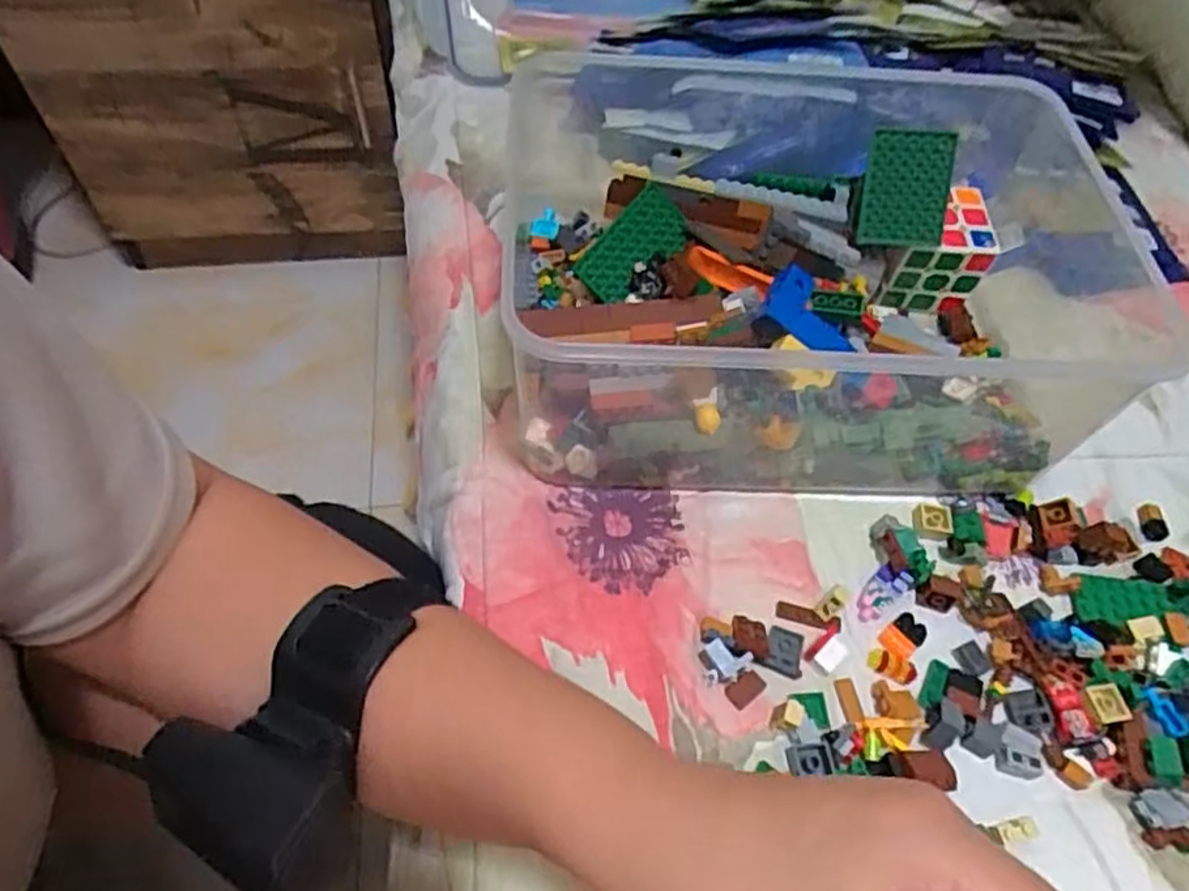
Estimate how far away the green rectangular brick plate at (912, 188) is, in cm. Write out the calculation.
Edges: (904, 129), (904, 248)
True size ~ 6.9 cm
Apparent size = 248 - 129 = 119 px
Focal length ~ 800 px
Depth = focal length * true size / apparent size = 800 * 6.9 / 119 = 46.4 cm
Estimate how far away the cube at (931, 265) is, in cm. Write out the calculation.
Edges: (982, 193), (873, 303)
True size ~ 9.8 cm
Apparent size = sqrt((982 - 873)**2 + (303 - 193)**2) = 155 px
Depth = focal length * true size / apparent size = 800 * 9.8 / 155 = 50.6 cm
